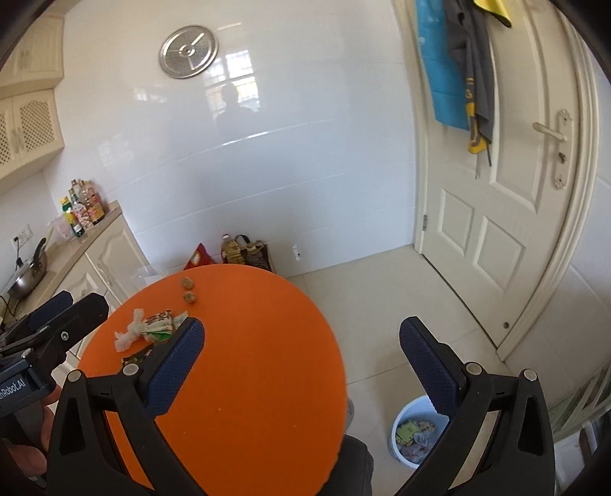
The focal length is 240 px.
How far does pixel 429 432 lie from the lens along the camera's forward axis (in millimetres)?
579

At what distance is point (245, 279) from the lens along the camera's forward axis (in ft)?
1.56

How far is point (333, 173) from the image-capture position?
1.21 metres

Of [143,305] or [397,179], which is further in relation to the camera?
[397,179]

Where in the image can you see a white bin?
(399, 450)

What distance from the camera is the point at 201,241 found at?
4.258 ft

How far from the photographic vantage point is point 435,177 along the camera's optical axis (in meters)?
1.09

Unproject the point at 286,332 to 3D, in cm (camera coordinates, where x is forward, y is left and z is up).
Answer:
(35.4, 2.0, -12.7)

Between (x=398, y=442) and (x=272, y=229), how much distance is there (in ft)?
4.02

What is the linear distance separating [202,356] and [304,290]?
3.643ft

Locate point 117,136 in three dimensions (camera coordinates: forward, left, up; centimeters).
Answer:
(85.4, 97.0, 61.0)

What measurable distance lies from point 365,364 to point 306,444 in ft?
2.82

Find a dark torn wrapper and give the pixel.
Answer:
(134, 359)

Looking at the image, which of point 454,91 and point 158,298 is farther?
point 454,91

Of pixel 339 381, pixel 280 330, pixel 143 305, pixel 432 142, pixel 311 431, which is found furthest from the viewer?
pixel 432 142

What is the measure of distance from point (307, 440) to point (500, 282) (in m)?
1.05

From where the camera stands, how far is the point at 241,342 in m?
0.35

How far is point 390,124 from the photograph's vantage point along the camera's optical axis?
109.0cm

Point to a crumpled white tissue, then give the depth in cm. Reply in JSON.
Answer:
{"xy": [133, 334], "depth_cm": 34.8}

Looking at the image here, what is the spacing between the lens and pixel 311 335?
0.34 meters
